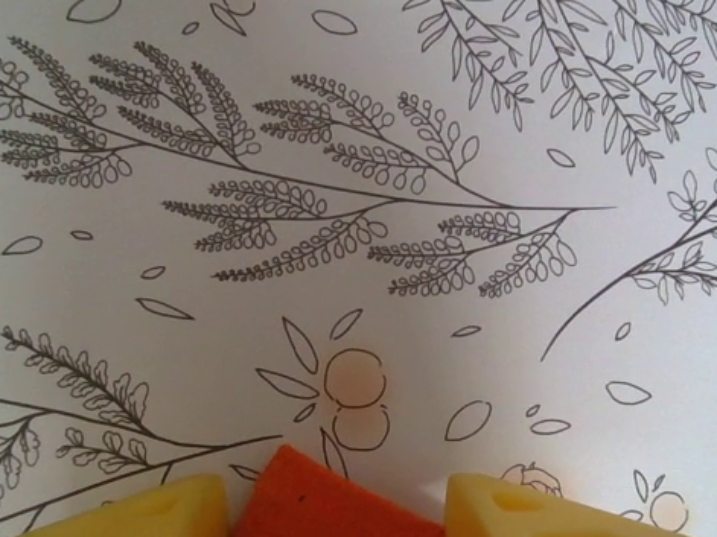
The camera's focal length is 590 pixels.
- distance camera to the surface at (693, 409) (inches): 4.4
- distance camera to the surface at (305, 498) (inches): 3.7
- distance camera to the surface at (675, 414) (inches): 4.4
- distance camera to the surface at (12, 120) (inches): 3.6
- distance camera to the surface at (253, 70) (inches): 3.9
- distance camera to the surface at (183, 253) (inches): 3.7
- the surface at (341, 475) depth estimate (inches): 3.8
